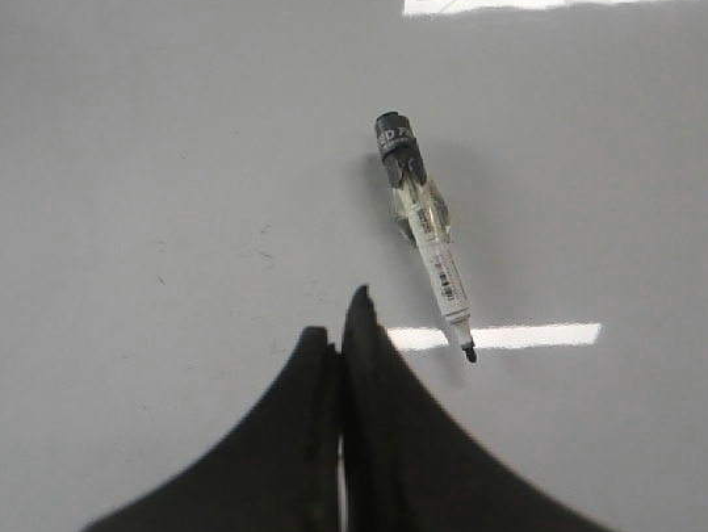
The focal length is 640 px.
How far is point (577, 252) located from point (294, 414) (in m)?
0.299

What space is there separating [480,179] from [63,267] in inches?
9.22

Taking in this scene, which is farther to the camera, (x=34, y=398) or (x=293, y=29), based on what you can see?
(x=293, y=29)

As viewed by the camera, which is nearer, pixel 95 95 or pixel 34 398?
pixel 34 398

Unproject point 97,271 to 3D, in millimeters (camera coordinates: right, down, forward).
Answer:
(-139, 3, 350)

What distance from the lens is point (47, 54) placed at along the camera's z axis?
372 millimetres

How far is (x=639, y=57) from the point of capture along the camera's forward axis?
377 mm

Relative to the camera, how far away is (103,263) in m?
0.351

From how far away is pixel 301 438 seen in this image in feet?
0.269

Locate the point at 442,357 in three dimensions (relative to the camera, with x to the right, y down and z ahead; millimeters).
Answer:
(46, 48, 345)

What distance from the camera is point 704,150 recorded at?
367 mm

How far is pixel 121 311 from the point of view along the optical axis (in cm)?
34.6

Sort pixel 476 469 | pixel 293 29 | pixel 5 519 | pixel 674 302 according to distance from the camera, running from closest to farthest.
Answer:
pixel 476 469, pixel 5 519, pixel 674 302, pixel 293 29

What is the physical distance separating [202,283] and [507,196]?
0.175m

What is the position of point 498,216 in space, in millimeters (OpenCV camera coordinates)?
(80, -28, 359)

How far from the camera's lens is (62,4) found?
0.377 metres

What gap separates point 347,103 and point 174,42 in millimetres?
109

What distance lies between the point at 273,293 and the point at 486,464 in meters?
0.278

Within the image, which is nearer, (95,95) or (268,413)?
(268,413)

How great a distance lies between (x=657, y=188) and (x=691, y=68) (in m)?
0.078

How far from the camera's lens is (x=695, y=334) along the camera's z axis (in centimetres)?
34.9

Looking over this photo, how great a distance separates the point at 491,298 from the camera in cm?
35.1

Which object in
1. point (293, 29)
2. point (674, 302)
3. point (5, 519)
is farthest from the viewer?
point (293, 29)
